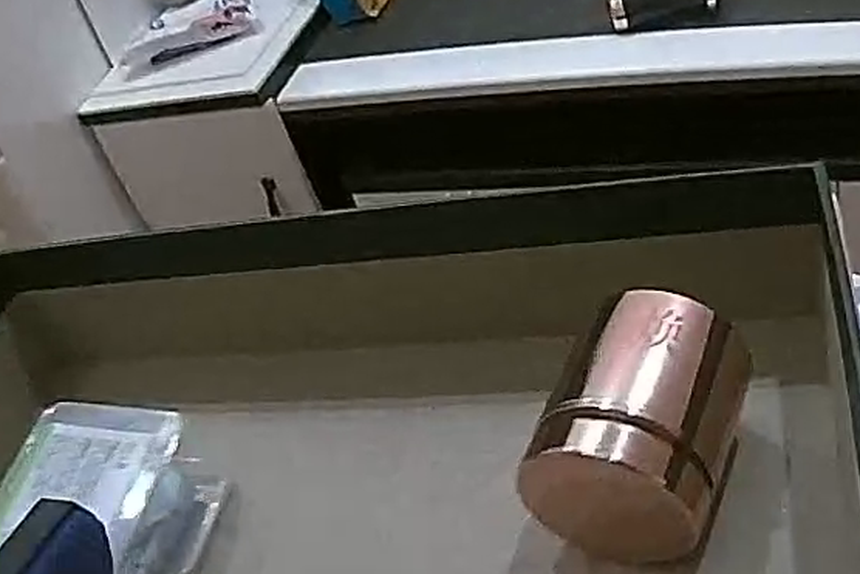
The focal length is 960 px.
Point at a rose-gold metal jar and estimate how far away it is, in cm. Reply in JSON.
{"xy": [628, 455], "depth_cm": 20.0}
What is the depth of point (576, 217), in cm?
26.0
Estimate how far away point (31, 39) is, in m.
1.092
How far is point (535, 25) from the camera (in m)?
1.088
